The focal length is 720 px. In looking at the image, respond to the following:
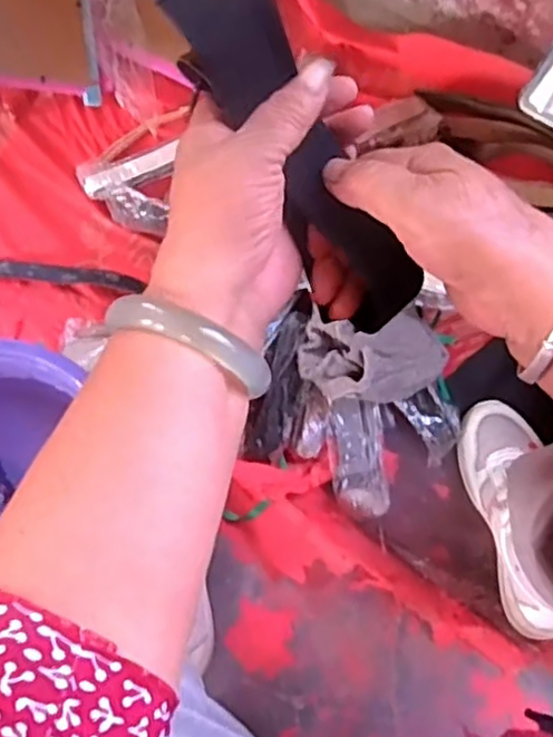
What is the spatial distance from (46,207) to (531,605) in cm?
72.0

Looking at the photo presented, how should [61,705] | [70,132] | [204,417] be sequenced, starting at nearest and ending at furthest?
[61,705] < [204,417] < [70,132]

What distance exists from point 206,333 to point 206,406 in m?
0.030

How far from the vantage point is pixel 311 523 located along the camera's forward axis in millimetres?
760

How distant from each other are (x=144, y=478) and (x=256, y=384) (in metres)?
0.066

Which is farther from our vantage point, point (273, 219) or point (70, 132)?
point (70, 132)

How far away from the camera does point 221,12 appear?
0.304m

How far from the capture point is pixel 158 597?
273 mm

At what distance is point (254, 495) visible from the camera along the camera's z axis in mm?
764

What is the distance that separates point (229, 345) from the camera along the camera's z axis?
0.986ft

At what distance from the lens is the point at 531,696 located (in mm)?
756

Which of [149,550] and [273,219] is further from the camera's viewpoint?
[273,219]

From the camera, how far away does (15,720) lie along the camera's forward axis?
24.5 centimetres

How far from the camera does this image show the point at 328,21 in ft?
3.100

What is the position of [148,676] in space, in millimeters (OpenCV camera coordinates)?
(-46, 112, 273)

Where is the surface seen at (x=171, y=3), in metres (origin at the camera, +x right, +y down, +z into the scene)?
(-0.044, -0.153, 0.296)

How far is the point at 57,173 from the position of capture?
2.993ft

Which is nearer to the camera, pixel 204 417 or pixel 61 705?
pixel 61 705

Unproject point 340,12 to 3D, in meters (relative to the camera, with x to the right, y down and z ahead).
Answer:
(0.087, -0.484, 0.949)

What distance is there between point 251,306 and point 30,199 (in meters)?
0.692

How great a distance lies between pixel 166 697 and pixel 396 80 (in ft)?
2.738

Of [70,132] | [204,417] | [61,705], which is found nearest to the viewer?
[61,705]

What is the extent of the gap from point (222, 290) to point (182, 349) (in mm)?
30
